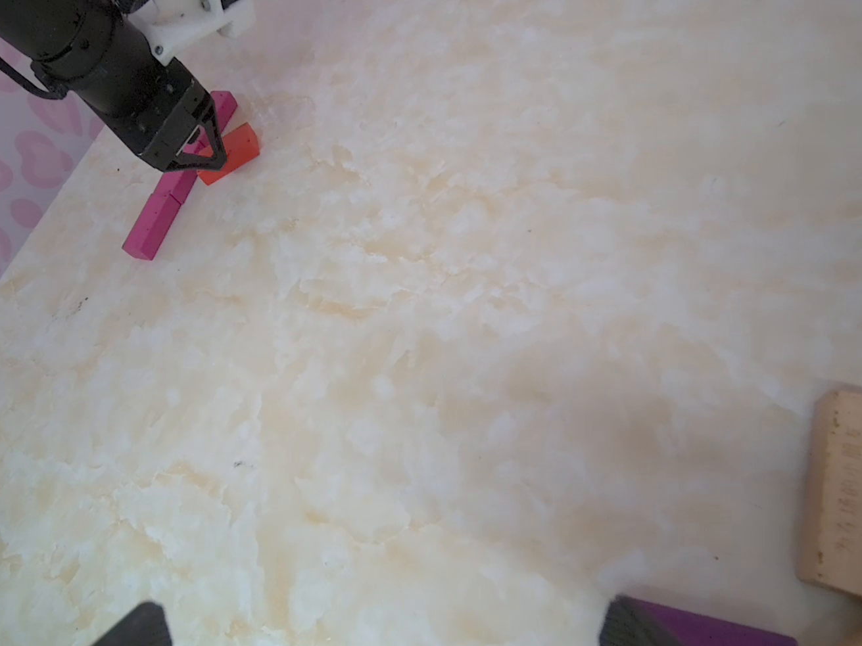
Suppose someone exchanges the positions of the orange block at x=240, y=141 and the plain wood block at x=850, y=558; where would the orange block at x=240, y=141 sit relative to the plain wood block at x=850, y=558 in the photo, left or right? Right.
If paper is unrolled rightward across the image from beyond both, which of the orange block at x=240, y=141 or the plain wood block at x=850, y=558 vanishes under it first? The orange block.
Does the orange block at x=240, y=141 fail to be farther from the lens than the plain wood block at x=850, y=558? No.
If a grayscale depth render shows close things white and distant things black, which would be whiter, the orange block at x=240, y=141 or the plain wood block at x=850, y=558? The plain wood block.
